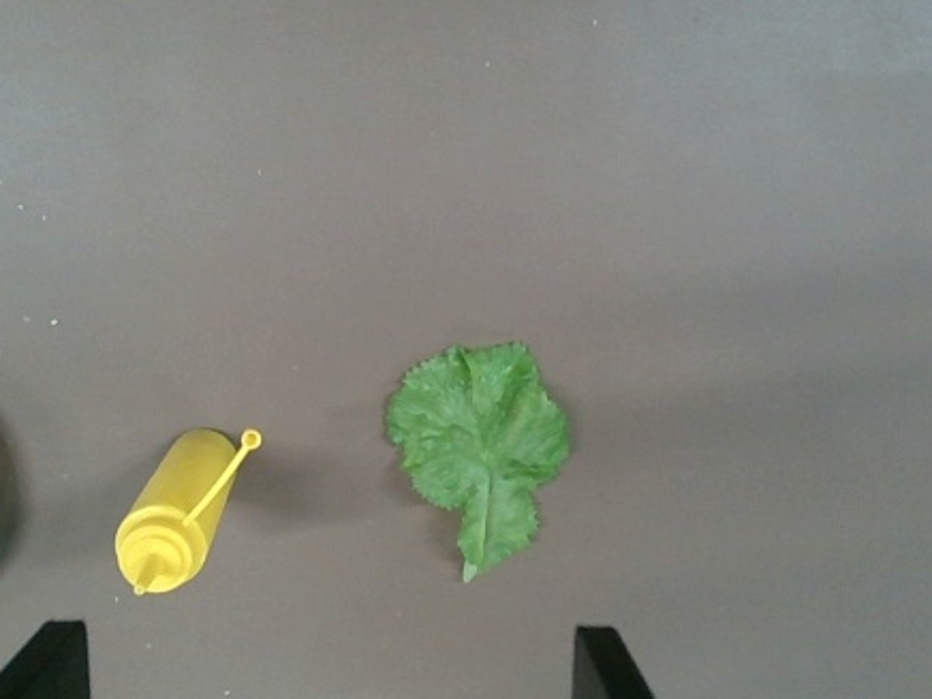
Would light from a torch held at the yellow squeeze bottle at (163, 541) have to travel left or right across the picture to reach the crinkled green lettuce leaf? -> right
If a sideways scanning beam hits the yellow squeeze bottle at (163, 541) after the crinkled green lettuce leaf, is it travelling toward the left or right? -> left
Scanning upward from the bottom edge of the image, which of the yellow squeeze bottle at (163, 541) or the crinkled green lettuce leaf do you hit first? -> the yellow squeeze bottle
